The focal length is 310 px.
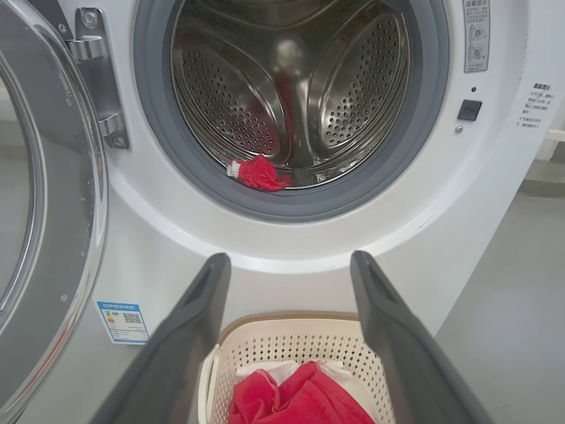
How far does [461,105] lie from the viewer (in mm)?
321

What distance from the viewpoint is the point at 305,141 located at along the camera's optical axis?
1.377 ft

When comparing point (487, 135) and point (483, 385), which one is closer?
point (487, 135)

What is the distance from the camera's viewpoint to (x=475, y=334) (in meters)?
0.62

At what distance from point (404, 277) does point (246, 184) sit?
0.855ft

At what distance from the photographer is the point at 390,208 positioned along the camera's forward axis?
1.295ft

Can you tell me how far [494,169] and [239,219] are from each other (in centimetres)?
30.9

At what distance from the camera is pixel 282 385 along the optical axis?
0.45 meters

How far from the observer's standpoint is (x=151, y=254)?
0.42m

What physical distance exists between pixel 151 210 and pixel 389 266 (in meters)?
0.32

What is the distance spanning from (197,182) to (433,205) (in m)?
0.29

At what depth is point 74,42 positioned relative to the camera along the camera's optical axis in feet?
0.86

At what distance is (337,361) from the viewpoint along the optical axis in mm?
511

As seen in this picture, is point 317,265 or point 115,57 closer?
point 115,57

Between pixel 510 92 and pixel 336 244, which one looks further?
pixel 336 244

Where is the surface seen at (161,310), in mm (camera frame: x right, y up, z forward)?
(-186, -152, 480)

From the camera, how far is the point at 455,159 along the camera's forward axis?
0.35 meters

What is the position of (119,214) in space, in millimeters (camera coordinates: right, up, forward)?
(-199, -3, 382)

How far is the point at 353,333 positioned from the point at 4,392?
0.42 metres

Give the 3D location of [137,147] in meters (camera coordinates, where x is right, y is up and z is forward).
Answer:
(-0.164, 0.073, 0.352)

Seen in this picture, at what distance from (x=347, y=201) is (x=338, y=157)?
0.07 m
